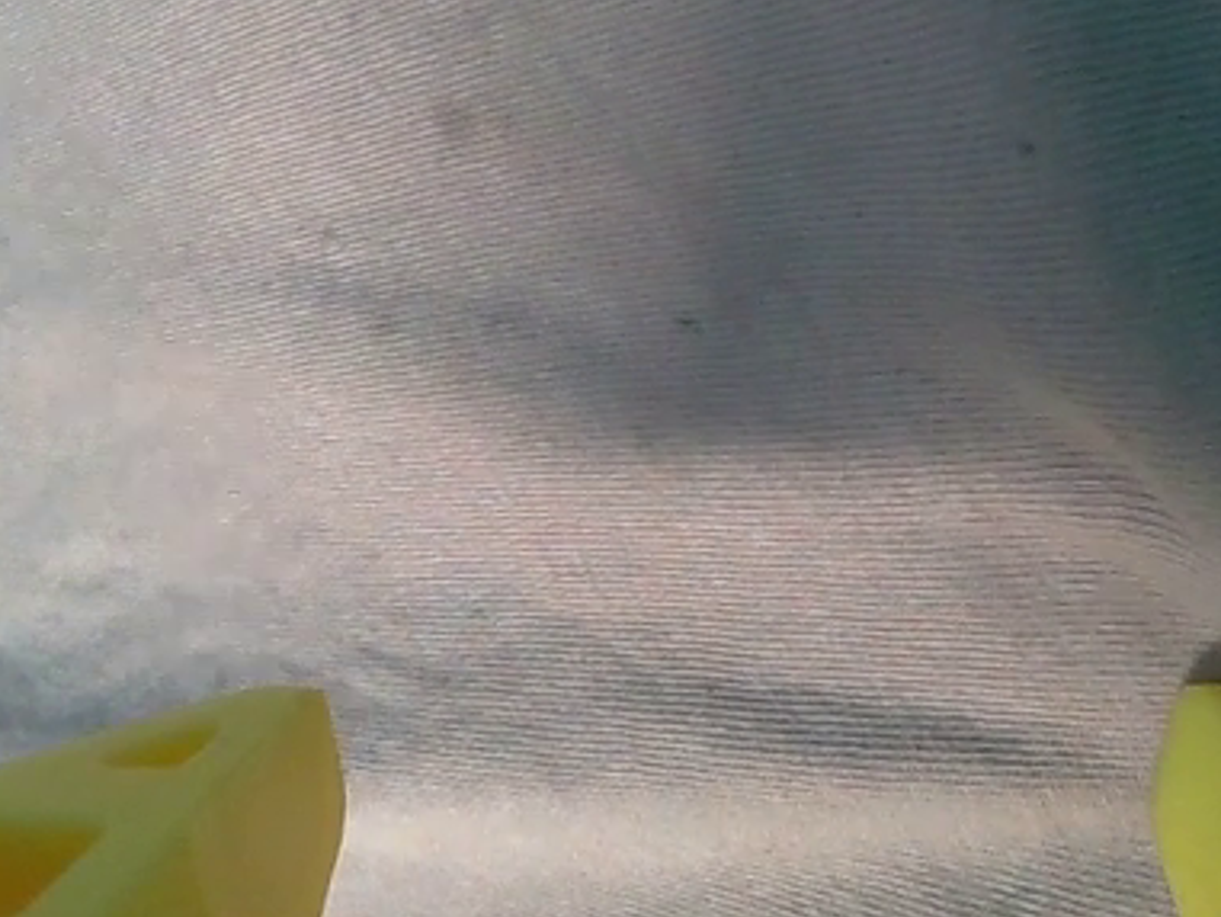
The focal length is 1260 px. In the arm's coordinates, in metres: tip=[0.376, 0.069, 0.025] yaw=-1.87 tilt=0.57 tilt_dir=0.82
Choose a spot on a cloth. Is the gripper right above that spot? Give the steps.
Cloth: at (732, 158)
Spot straight below the gripper: (842, 656)
Gap right in the picture ≈ -0.010 m
Gap up in the picture ≈ 0.041 m
Picture right, in the arm's axes = (cos(yaw), sin(yaw)) = (cos(-1.87), sin(-1.87)) = (-0.295, -0.956)
Picture up, in the arm's axes = (-sin(yaw), cos(yaw)) = (0.956, -0.295)
Move = gap right × picture right + gap up × picture up = -0.010 × (-0.295, -0.956) + 0.041 × (0.956, -0.295) = (0.042, -0.003) m
New position = tip + move = (0.376, 0.069) + (0.042, -0.003) = (0.418, 0.066) m
Length of the move = √(0.042² + (-0.003)²) = 0.042 m
Lined up (within 0.02 m)? 0.042 ≥ 0.02, so no
